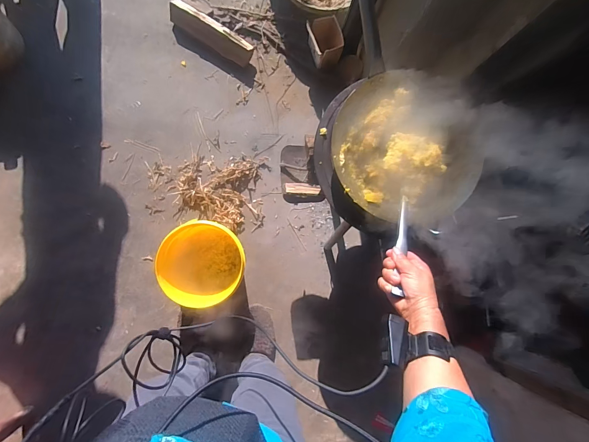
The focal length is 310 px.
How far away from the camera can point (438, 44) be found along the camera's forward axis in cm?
94.2

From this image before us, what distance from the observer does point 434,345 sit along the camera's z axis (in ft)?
1.342

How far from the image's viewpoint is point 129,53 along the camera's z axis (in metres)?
1.228

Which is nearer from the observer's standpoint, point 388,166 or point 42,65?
point 388,166

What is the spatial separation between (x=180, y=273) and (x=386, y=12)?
1035 mm

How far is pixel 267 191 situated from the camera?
3.984 feet

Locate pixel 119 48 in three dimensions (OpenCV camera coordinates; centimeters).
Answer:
(-70.8, -69.8, 122.8)

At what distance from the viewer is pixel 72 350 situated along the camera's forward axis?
109.6 cm

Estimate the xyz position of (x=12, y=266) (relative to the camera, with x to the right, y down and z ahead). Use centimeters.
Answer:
(-103.7, 16.6, 111.2)

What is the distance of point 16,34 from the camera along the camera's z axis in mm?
1147

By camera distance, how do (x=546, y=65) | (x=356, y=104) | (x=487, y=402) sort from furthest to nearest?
(x=487, y=402) → (x=546, y=65) → (x=356, y=104)

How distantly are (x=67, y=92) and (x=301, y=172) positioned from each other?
3.309ft

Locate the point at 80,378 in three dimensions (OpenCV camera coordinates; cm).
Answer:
(-76.7, 56.3, 109.2)

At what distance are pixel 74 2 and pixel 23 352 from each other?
138.6 cm

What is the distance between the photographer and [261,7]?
129.3cm

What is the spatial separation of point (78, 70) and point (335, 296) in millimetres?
1355

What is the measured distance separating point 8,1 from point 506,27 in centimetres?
178.3

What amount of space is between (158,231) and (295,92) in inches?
31.05

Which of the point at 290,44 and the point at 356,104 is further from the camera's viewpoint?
the point at 290,44

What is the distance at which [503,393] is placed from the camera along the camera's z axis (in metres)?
0.976

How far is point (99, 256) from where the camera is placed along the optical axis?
3.665 ft

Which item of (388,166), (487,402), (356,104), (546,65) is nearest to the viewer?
(388,166)

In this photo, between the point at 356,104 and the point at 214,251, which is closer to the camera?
the point at 356,104
